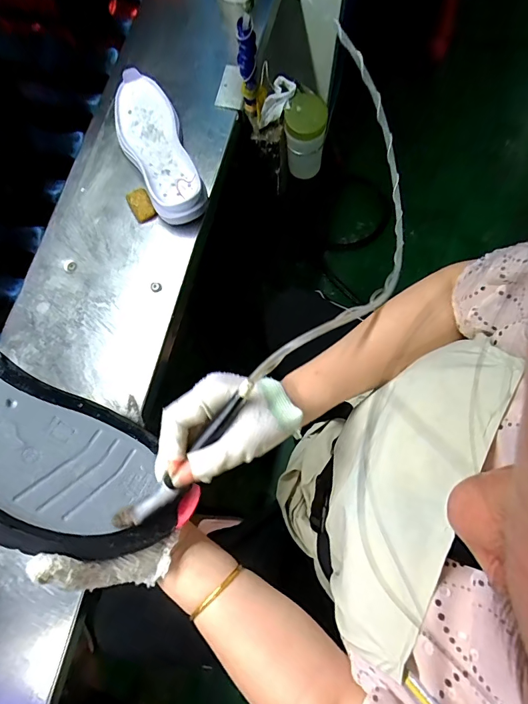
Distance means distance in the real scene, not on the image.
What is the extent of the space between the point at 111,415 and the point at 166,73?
619mm

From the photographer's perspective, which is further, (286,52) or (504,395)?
(286,52)

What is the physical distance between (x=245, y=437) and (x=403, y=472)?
0.119 meters

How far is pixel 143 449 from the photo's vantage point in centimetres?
37.6

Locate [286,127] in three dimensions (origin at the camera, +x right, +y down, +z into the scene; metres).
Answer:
(0.039, -0.397, 0.691)

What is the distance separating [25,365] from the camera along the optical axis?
1.835ft

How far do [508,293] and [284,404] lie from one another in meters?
0.186

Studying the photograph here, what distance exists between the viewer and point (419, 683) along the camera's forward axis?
0.709ft

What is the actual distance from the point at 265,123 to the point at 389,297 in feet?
1.605

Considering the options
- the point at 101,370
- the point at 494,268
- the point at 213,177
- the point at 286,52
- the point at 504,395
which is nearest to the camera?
the point at 504,395

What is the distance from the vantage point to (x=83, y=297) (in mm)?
578

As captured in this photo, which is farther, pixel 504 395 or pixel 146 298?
pixel 146 298

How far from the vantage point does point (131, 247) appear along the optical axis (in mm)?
593

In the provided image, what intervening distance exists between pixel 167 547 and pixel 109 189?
53.4cm

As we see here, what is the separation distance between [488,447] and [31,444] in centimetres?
33.8

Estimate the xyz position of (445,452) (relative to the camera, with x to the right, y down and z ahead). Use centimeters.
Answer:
(11.6, 6.4, 25.1)

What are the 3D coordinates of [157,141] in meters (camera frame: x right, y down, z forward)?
(-0.167, -0.331, 0.612)

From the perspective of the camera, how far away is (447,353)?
0.970 feet

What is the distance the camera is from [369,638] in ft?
0.830

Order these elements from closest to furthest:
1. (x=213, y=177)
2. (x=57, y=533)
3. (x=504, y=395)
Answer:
(x=504, y=395)
(x=57, y=533)
(x=213, y=177)

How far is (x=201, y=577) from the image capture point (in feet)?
1.126

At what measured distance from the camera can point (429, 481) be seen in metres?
0.253

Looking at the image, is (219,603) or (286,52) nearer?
(219,603)
